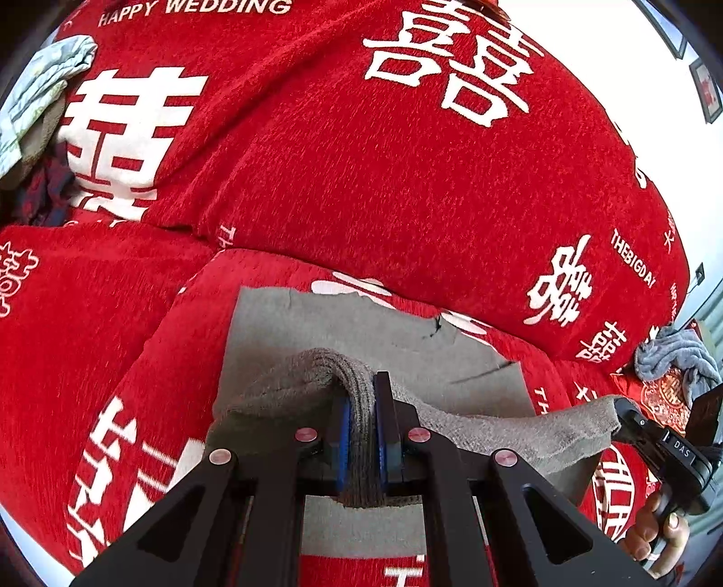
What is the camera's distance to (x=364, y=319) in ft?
1.229

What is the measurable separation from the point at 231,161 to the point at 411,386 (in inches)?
15.27

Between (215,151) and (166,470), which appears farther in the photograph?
(215,151)

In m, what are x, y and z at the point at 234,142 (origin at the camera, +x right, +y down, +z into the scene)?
(-0.182, -0.234, 0.310)

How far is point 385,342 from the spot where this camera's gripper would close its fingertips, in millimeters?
229

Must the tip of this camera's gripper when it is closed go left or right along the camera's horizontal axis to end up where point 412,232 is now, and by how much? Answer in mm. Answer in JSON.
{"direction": "right", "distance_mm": 67}

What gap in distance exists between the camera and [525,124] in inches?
11.67

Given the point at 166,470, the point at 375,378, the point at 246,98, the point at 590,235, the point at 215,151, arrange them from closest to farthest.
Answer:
the point at 375,378 → the point at 166,470 → the point at 246,98 → the point at 215,151 → the point at 590,235

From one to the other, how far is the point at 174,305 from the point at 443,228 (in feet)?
1.239

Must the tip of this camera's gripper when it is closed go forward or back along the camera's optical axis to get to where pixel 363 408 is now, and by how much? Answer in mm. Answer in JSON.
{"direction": "back", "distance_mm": 32}

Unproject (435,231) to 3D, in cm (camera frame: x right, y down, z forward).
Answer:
(9.9, -10.7, 36.9)

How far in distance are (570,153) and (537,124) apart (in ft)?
0.276

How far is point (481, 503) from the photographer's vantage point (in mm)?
63

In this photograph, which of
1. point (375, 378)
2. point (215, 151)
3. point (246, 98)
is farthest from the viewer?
point (215, 151)

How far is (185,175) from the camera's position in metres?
0.316

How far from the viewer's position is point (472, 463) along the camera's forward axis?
70 millimetres

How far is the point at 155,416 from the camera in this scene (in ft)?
0.615

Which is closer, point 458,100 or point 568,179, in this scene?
point 458,100

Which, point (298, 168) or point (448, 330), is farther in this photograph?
point (448, 330)

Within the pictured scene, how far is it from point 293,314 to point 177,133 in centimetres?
32.3

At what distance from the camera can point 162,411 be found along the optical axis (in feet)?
0.637

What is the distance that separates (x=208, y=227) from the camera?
379 mm

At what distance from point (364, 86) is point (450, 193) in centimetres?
18.8

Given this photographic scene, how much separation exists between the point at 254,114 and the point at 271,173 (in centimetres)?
9.6

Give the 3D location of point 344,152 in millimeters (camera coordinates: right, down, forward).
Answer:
(-25, -199, 317)

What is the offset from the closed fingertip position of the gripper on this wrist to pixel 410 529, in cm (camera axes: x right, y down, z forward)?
(4.2, 16.8, 6.3)

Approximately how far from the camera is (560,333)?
1.644ft
